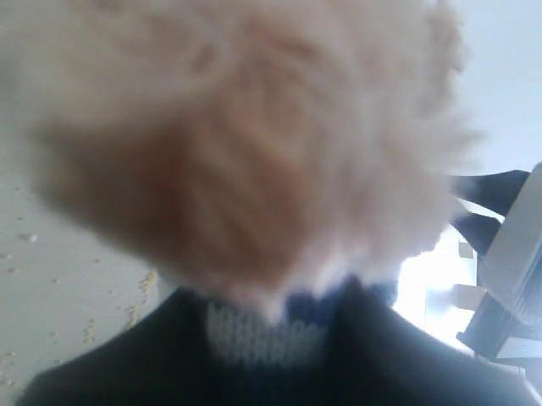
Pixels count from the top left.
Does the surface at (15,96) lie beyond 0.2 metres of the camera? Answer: no
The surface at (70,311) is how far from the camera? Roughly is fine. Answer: The surface at (70,311) is at a depth of 18 centimetres.
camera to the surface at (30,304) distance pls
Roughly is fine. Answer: The surface at (30,304) sits 17 centimetres from the camera.
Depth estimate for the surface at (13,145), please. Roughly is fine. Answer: The range from the camera to the surface at (13,145) is 16 centimetres.
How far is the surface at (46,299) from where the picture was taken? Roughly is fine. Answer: The surface at (46,299) appears at a camera distance of 17 centimetres.
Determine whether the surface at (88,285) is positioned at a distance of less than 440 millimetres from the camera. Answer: yes
